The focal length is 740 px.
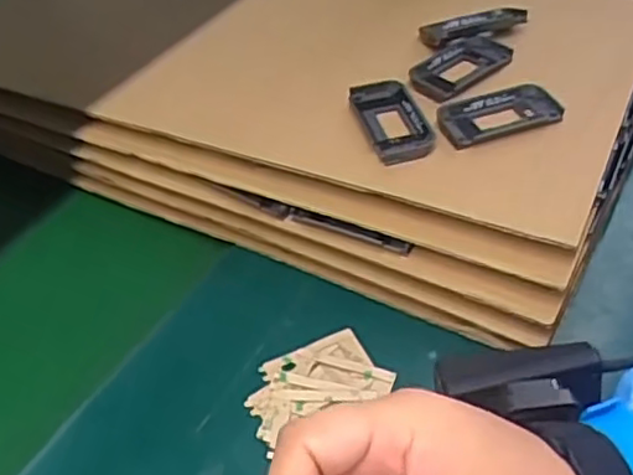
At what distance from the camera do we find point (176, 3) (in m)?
0.663

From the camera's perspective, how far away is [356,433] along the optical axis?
0.867 feet

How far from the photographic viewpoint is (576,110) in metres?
0.602

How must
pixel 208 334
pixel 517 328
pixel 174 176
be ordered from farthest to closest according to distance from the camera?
pixel 174 176 > pixel 208 334 > pixel 517 328

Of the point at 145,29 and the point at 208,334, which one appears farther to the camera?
the point at 145,29

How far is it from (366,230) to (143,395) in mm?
149

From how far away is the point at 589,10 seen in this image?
54.5cm

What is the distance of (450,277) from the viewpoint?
1.324ft

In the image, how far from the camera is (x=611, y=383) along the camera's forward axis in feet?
1.077

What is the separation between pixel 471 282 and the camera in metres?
0.397

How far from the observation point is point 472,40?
0.517 m

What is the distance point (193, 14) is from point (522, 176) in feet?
1.072

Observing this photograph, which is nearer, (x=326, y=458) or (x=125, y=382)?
(x=326, y=458)

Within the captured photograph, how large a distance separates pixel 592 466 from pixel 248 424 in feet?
0.590

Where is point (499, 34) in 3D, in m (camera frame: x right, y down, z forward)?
(0.132, -0.147, 0.522)

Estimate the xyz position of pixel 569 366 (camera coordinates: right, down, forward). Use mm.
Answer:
(108, 55, 310)

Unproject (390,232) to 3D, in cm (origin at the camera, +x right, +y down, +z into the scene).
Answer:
(4.2, -0.3, 41.3)

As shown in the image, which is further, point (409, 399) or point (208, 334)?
point (208, 334)

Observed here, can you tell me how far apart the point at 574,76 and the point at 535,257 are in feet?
0.822

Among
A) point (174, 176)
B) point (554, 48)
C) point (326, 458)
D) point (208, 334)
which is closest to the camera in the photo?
point (326, 458)

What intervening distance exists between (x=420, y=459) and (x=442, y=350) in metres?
0.154

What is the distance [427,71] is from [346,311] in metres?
0.175

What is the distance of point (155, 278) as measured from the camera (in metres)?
0.488
